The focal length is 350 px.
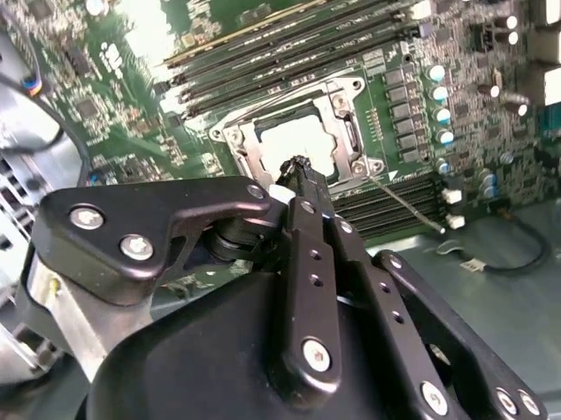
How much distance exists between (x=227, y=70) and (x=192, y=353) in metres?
0.185

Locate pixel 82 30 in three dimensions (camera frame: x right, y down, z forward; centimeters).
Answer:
(-11.9, -10.8, 20.6)

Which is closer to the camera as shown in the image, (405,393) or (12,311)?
(405,393)

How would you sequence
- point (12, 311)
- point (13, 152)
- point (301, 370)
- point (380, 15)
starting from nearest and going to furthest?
point (301, 370) → point (380, 15) → point (12, 311) → point (13, 152)

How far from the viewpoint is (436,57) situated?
0.205 m

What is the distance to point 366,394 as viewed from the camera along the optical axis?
0.071m

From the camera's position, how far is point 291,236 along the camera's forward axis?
103 millimetres

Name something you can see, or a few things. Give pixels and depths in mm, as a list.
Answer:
- thin metal lever [405,207]: 251 mm
- cpu [296,140]: 224 mm

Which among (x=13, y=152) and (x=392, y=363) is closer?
(x=392, y=363)

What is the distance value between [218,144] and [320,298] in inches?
6.97

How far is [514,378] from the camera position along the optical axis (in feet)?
0.300

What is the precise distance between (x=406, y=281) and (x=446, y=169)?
0.143 m

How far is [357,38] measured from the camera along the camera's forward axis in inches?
7.89

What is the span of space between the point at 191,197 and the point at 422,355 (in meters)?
0.069

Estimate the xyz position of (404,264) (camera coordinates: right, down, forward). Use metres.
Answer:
(0.044, 0.020, 0.125)

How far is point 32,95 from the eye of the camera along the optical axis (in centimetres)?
20.8

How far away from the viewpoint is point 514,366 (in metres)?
0.160

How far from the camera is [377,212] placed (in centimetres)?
25.4
